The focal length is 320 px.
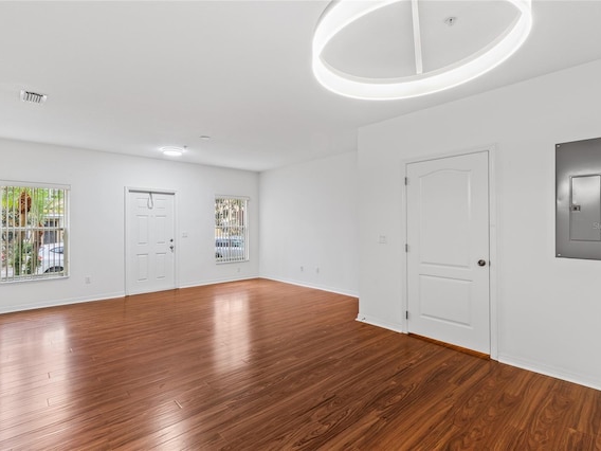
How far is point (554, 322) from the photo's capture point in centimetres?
291

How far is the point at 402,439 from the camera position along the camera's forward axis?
2038 mm

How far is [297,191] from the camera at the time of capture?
7216 millimetres

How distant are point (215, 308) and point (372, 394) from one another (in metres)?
3.28

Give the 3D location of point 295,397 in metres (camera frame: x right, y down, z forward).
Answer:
(-0.04, 1.36, 2.51)

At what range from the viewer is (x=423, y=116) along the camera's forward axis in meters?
3.80

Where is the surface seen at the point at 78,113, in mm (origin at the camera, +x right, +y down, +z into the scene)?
(-2700, -1357, 3786)

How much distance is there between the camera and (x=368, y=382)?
108 inches

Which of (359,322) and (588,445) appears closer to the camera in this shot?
(588,445)

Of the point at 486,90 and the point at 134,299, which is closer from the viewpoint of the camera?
the point at 486,90

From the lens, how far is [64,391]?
2.57m

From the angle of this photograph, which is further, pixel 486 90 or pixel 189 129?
pixel 189 129

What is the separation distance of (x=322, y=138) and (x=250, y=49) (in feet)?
8.98

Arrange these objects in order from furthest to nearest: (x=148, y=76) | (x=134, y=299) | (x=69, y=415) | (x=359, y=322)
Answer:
(x=134, y=299) → (x=359, y=322) → (x=148, y=76) → (x=69, y=415)

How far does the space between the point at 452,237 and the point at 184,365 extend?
10.2 feet

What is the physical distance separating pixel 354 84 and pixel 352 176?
3.17m

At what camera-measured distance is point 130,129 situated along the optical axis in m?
4.47

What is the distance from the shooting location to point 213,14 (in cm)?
205

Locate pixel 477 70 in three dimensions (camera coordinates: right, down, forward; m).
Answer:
(1.36, -1.19, 2.47)

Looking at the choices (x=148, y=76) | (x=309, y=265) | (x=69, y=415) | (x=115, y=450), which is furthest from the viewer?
(x=309, y=265)

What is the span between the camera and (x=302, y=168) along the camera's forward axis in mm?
7117

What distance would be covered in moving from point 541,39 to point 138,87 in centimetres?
346

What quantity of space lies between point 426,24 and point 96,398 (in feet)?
12.3
